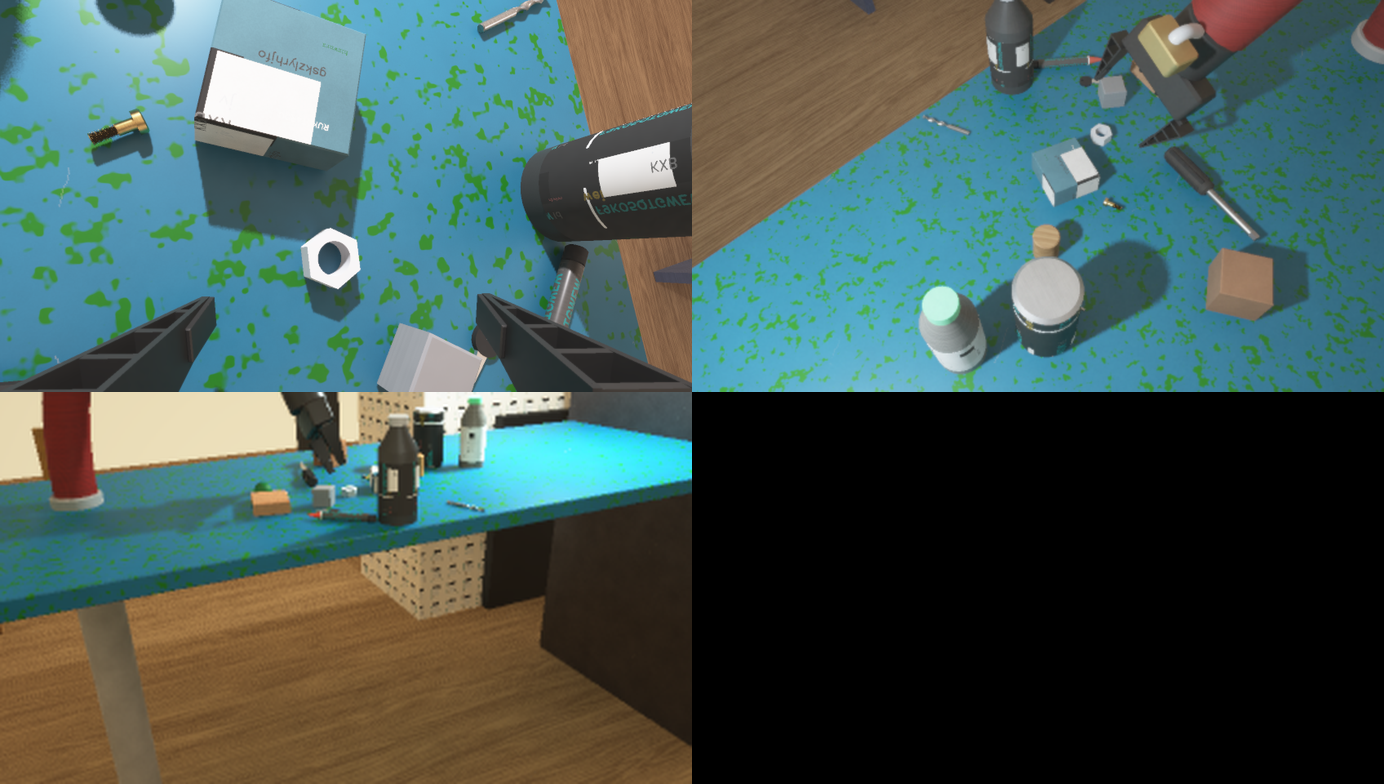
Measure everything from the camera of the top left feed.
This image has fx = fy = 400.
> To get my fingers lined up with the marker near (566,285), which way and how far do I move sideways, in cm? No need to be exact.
right: 14
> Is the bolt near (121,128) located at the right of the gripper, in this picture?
no
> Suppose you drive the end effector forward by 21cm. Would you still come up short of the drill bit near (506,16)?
no
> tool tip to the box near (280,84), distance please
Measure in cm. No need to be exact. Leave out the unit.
10
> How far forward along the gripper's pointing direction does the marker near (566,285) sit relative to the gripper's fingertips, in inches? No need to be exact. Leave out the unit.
3
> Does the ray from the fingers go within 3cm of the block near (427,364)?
no
